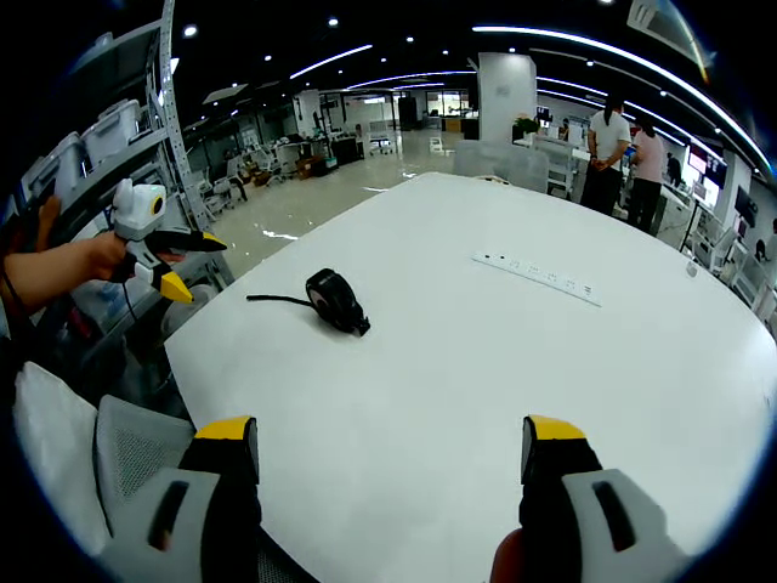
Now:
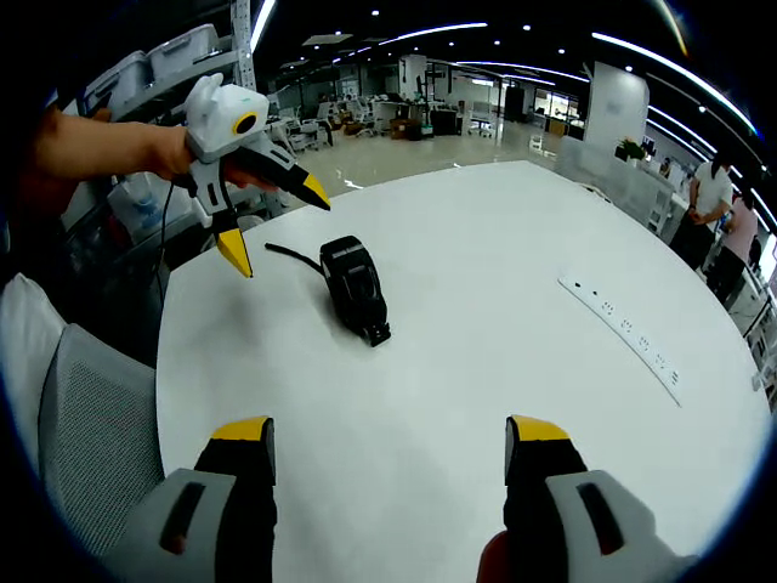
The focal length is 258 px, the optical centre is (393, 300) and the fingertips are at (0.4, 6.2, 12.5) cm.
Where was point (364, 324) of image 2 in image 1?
[352, 324]
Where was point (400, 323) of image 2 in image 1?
[375, 317]
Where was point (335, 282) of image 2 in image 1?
[328, 301]
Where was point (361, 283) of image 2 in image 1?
[345, 297]
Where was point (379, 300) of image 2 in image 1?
[357, 306]
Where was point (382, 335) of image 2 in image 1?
[365, 327]
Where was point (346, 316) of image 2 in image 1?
[338, 322]
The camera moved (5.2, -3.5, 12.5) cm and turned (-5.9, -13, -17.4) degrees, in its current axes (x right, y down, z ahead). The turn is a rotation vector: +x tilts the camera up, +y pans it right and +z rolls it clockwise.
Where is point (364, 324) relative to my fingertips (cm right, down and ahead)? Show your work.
Match in image 1: (352, 324)
Lens distortion: small
Corrected for the turn = (352, 324) rotated by (5.9, 13, 17.4) degrees = (409, 293)
Disparity in x = 409 - 364 = 45 px
Pixels from centre = 409 - 393 = 16 px
Depth = (focal length * move right - pixels from centre * move ahead) / disparity = (258 * 5.2 - 16 * 12.5) / 45 = (1341.6 - 200) / 45 = 1141.6 / 45 = 25.4 cm
Right of the camera = (x - centre x) * depth / focal length = (364 - 393) * 25.4 / 258 = -2.9 cm
Down from the camera = (y - centre y) * depth / focal length = (324 - 300) * 25.4 / 258 = 2.4 cm
Offset = (right, down, depth) - fingertips = (-2.9, 2.4, 25.4) - (0.4, 6.2, 12.5) = (-3.3, -3.8, 12.9) cm
Would the fingertips close on that exact spot? no
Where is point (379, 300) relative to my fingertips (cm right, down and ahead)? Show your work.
Match in image 1: (357, 306)
Lens distortion: small
Corrected for the turn = (357, 306) rotated by (5.9, 13, 17.4) degrees = (419, 278)
Disparity in x = 419 - 379 = 40 px
Pixels from centre = 419 - 393 = 26 px
Depth = (focal length * move right - pixels from centre * move ahead) / disparity = (258 * 5.2 - 26 * 12.5) / 40 = (1341.6 - 325) / 40 = 1016.6 / 40 = 25.4 cm
Right of the camera = (x - centre x) * depth / focal length = (379 - 393) * 25.4 / 258 = -1.4 cm
Down from the camera = (y - centre y) * depth / focal length = (300 - 300) * 25.4 / 258 = 0.0 cm
Offset = (right, down, depth) - fingertips = (-1.4, 0.0, 25.4) - (0.4, 6.2, 12.5) = (-1.8, -6.2, 12.9) cm
Would the fingertips close on that exact spot? no
